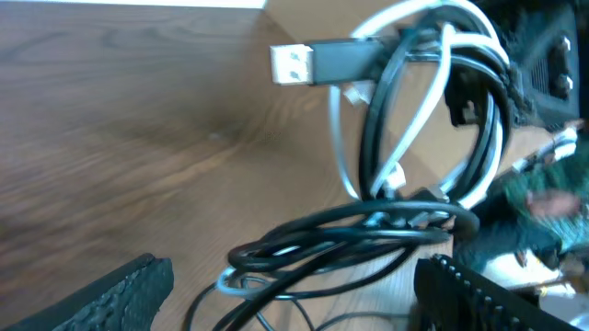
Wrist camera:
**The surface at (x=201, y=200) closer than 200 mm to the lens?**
no

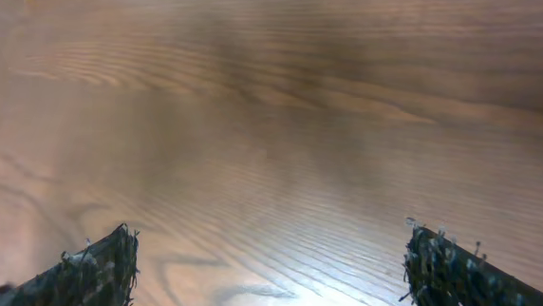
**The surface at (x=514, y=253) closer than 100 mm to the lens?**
no

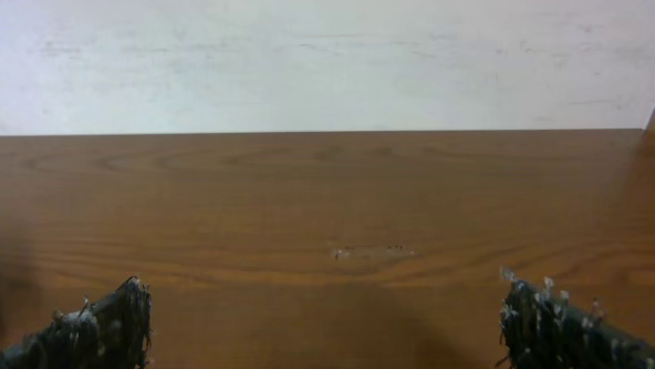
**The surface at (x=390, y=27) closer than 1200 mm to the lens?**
yes

